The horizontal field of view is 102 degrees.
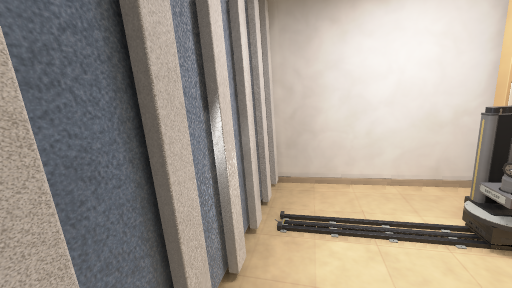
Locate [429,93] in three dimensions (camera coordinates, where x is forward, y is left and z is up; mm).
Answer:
(2482, -2048, 596)

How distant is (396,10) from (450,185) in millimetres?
2202

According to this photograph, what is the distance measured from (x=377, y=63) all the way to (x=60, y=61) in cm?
291.9

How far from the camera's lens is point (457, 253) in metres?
1.589

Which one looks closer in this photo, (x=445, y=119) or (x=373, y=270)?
(x=373, y=270)

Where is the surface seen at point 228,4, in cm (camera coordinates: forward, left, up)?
(167.4, 21.9, 111.1)

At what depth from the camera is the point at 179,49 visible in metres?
1.044

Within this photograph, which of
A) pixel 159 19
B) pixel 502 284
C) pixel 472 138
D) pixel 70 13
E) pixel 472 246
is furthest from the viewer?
pixel 472 138

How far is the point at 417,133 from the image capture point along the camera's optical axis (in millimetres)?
2603

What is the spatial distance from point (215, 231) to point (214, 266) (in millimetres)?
216

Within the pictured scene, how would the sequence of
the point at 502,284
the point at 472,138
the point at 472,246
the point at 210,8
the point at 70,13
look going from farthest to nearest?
the point at 472,138 → the point at 472,246 → the point at 502,284 → the point at 210,8 → the point at 70,13

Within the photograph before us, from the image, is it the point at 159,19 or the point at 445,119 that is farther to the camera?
the point at 445,119

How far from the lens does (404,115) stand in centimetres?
259.7

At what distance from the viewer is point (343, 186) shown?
287.9cm

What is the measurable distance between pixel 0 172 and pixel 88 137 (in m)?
0.255

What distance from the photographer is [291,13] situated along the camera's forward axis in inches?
105.15

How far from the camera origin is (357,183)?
289.3 cm

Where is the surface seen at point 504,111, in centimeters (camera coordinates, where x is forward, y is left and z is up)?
(158.6, -187.5, 24.5)

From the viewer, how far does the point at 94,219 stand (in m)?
0.626

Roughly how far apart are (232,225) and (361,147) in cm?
215.3

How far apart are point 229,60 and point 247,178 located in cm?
101.3

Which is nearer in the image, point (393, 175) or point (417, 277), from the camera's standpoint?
point (417, 277)

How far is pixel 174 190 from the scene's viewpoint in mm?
829
